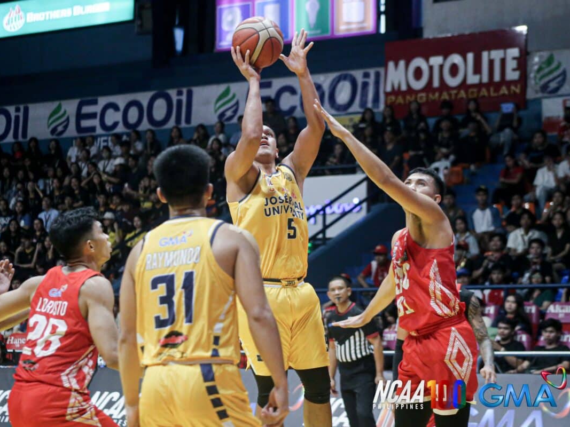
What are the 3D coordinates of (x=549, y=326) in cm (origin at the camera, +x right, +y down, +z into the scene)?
(274, 117, 915)

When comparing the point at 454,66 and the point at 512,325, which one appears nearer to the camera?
the point at 512,325

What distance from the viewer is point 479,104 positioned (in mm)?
15236

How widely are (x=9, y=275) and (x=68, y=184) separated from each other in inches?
457

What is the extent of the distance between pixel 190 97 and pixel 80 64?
398cm

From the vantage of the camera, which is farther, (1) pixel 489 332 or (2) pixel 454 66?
(2) pixel 454 66

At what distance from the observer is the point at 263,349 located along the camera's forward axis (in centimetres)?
366

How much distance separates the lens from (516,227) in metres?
11.9

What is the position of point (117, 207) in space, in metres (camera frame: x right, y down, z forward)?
(-2.97, -0.11, 15.54)

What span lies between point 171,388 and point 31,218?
14.0 meters

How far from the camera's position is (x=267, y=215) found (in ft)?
18.6

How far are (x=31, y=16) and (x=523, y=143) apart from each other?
12483 millimetres

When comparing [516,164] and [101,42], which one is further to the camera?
[101,42]

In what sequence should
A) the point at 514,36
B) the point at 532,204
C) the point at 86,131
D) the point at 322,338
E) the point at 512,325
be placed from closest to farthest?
1. the point at 322,338
2. the point at 512,325
3. the point at 532,204
4. the point at 514,36
5. the point at 86,131

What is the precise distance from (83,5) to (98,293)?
57.3 ft

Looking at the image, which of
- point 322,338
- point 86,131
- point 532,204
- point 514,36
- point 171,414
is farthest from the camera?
point 86,131

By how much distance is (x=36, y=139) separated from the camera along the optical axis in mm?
18502

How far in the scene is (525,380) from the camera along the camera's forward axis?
7.92 meters

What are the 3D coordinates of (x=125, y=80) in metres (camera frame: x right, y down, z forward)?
(-3.63, -3.03, 19.97)

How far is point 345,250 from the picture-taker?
13575 millimetres

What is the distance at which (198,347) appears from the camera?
11.9ft

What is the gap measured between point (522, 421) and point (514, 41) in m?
9.23

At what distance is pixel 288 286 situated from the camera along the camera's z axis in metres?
5.73
